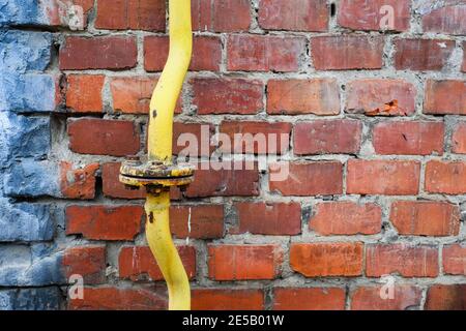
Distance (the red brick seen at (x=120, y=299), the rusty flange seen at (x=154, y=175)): 0.3m
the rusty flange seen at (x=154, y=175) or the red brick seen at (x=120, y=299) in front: the rusty flange
